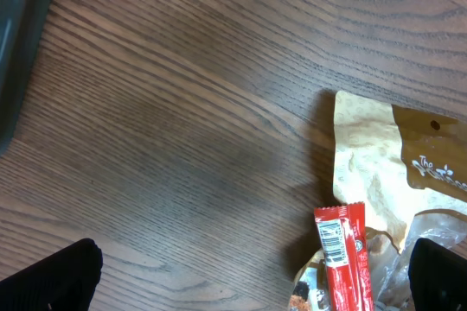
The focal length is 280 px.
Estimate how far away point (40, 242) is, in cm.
23.3
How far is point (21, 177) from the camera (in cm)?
21.9
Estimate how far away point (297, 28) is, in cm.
20.2
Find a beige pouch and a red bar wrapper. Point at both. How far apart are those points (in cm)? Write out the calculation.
Beige pouch: at (419, 161), depth ≈ 18.7 cm
Red bar wrapper: at (339, 219), depth ≈ 18.8 cm
Difference across the image ≈ 6.7 cm
Depth difference = 18.8 - 18.7 = 0.1 cm
Distance = √(difference across the image² + depth difference²) = √(6.7² + 0.1²) = 6.7 cm
